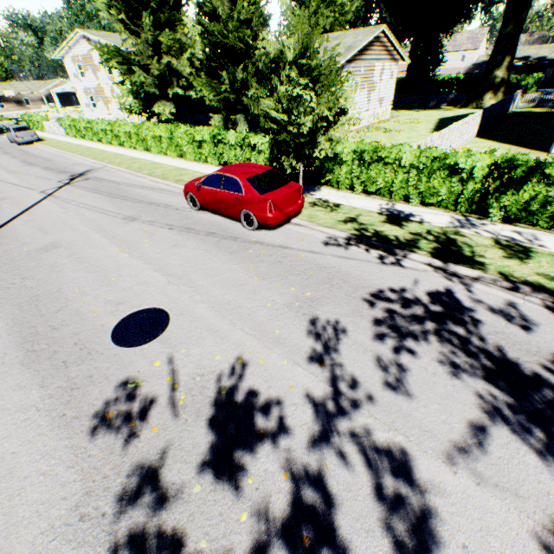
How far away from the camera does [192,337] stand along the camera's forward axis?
5.33 meters

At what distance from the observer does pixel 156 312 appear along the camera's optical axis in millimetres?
5965

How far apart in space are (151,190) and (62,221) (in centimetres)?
395

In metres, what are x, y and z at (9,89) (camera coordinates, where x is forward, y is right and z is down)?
(63.94, -61.64, -43.26)

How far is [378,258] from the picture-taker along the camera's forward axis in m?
7.23

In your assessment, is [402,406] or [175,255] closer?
[402,406]

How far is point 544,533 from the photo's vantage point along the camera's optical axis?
284cm

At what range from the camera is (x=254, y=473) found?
341 centimetres

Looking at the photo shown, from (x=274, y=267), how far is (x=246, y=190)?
2834mm

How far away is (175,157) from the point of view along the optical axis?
1816cm

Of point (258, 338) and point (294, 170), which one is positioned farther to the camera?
point (294, 170)

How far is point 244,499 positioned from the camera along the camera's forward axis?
10.5 feet

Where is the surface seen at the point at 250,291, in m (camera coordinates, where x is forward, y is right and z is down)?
(6.39, -0.61, 0.33)

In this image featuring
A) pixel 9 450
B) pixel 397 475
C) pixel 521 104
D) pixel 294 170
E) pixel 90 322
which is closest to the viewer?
pixel 397 475

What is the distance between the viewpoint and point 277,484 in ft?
10.9

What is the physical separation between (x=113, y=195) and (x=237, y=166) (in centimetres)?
719

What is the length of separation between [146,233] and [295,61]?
6.77 metres

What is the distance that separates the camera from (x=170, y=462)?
358 cm

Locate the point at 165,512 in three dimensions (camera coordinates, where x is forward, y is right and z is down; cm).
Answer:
(316, -127, 268)

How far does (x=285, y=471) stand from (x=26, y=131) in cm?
3784

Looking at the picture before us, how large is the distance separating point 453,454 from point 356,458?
1.20m

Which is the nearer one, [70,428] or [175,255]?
[70,428]

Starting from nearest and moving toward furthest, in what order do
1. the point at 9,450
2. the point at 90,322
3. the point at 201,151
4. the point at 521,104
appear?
1. the point at 9,450
2. the point at 90,322
3. the point at 201,151
4. the point at 521,104
